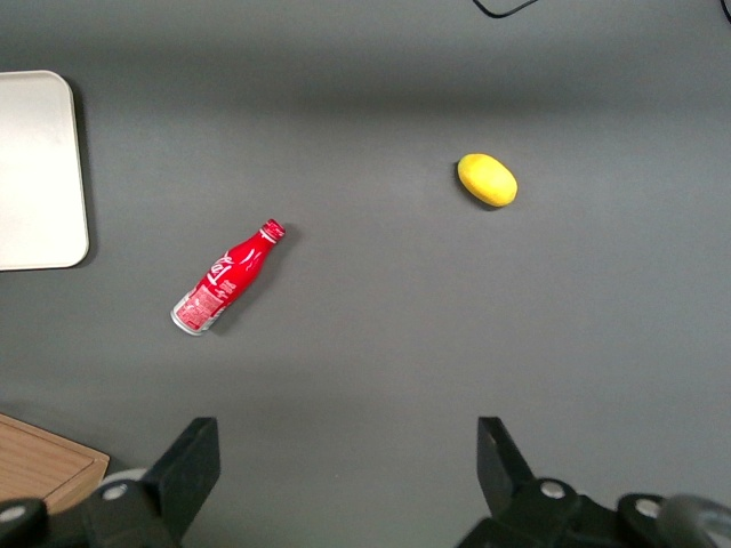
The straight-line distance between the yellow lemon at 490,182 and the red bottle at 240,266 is thirty-one centimetres.
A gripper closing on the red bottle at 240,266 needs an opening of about four centimetres.
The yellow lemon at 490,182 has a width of five centimetres.
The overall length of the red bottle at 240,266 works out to eighteen centimetres.
